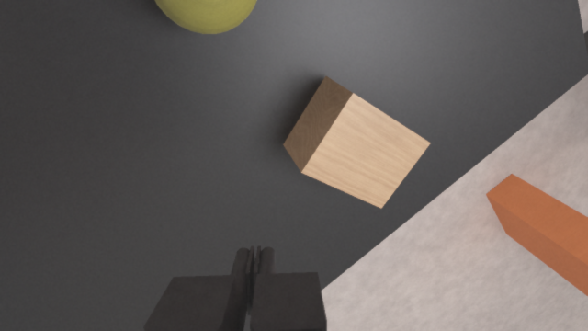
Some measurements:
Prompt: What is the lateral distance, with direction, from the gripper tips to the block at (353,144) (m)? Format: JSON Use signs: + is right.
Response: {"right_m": 0.044}

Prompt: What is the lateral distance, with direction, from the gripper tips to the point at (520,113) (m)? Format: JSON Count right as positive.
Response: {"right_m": 0.176}

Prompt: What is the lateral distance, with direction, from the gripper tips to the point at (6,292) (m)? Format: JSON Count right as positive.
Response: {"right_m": -0.144}

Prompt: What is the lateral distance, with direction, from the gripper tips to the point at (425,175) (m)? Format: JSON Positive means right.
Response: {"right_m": 0.109}

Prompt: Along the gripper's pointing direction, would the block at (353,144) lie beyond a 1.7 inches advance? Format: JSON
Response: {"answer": true}

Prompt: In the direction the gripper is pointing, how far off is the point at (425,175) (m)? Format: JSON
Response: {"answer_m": 0.129}

